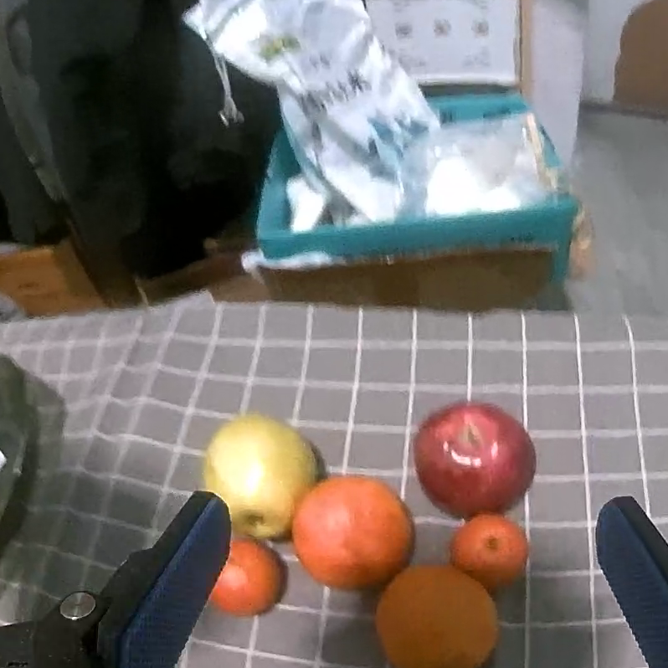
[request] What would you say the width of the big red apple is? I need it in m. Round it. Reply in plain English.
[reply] Around 0.07 m, I'd say.
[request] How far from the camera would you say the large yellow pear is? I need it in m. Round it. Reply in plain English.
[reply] The depth is 0.27 m.
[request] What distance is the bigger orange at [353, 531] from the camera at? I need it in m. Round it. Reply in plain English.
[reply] The bigger orange at [353, 531] sits about 0.26 m away.
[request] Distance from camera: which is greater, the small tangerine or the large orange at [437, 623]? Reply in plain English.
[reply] The small tangerine lies farther out.
